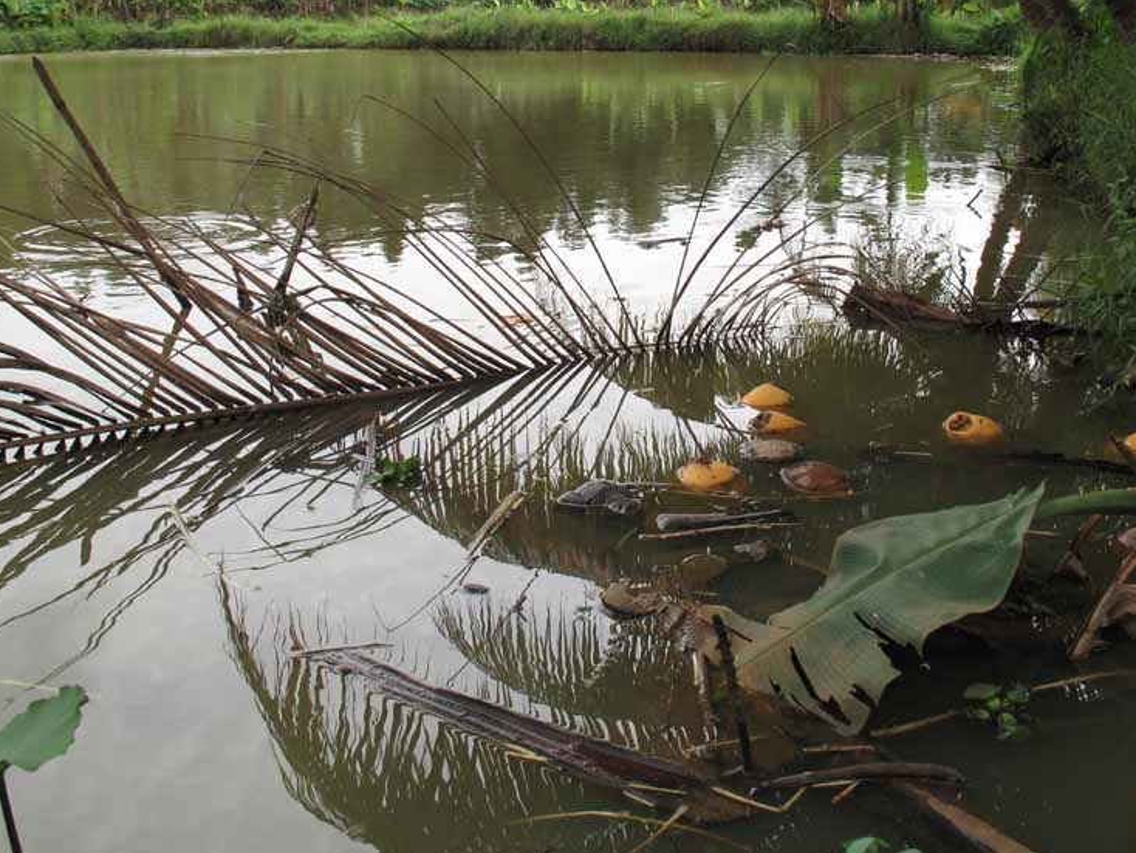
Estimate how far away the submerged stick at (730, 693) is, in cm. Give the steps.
Opposite edges: (716, 612), (749, 775)
Physical size ~ 21.7 cm
Apparent size = sqrt((749 - 716)**2 + (775 - 612)**2) = 166 px
Focal length ~ 1110 px
Depth = focal length * physical size / apparent size = 1110 * 21.7 / 166 = 145.1 cm
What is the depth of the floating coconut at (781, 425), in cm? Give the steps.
Opposite edges: (751, 423), (804, 424)
Physical size ~ 13.2 cm
Apparent size = sqrt((804 - 751)**2 + (424 - 423)**2) = 53 px
Depth = focal length * physical size / apparent size = 1110 * 13.2 / 53 = 276.5 cm
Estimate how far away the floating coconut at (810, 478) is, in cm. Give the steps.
Opposite edges: (780, 478), (848, 478)
Physical size ~ 14.5 cm
Apparent size = 848 - 780 = 68 px
Depth = focal length * physical size / apparent size = 1110 * 14.5 / 68 = 236.7 cm
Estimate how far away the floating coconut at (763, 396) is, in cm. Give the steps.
Opposite edges: (739, 399), (792, 397)
Physical size ~ 13.9 cm
Apparent size = sqrt((792 - 739)**2 + (399 - 397)**2) = 53 px
Depth = focal length * physical size / apparent size = 1110 * 13.9 / 53 = 291.1 cm
